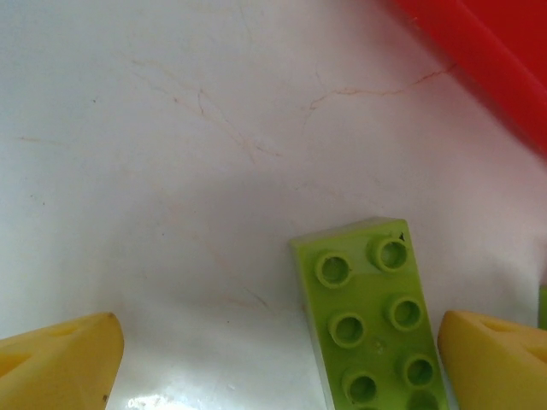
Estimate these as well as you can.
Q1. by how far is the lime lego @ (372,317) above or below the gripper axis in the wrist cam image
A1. 0.6 cm up.

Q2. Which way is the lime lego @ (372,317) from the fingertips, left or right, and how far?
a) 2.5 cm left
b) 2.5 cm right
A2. b) 2.5 cm right

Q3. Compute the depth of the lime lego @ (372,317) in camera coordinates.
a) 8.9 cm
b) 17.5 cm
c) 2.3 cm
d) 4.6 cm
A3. a) 8.9 cm

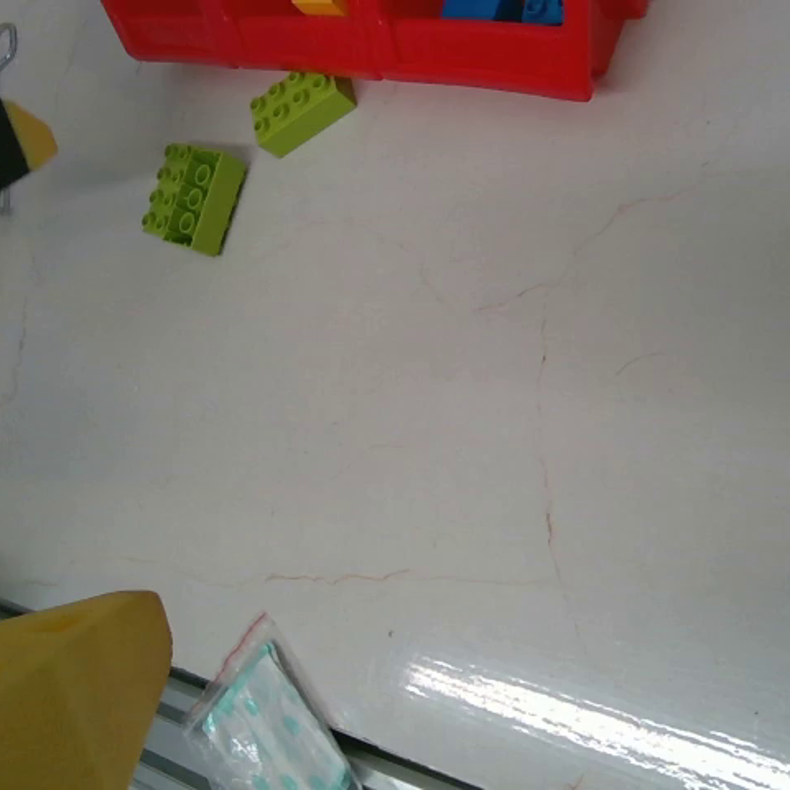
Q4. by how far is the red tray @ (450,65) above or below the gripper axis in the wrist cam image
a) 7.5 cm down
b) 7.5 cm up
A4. b) 7.5 cm up

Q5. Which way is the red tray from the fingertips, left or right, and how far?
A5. 1.8 cm left.

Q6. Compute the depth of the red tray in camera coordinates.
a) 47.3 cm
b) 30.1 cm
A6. b) 30.1 cm

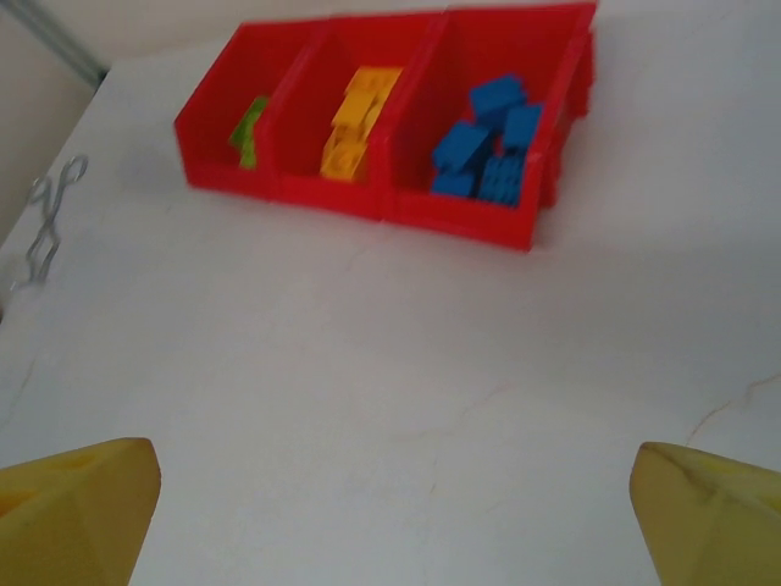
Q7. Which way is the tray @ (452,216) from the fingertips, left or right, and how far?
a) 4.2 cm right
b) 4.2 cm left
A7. a) 4.2 cm right

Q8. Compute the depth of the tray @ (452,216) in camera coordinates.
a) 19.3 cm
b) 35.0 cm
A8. b) 35.0 cm

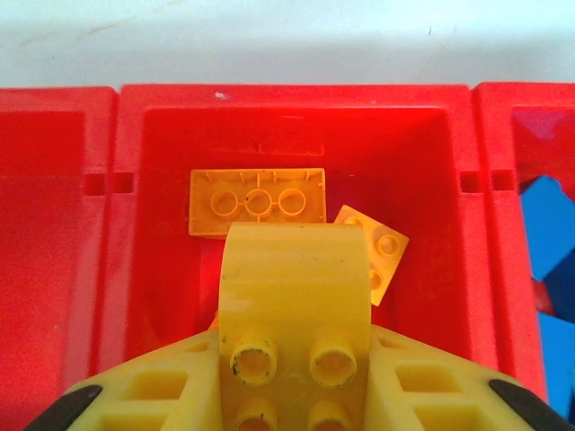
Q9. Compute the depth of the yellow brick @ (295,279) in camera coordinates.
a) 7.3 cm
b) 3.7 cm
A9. a) 7.3 cm

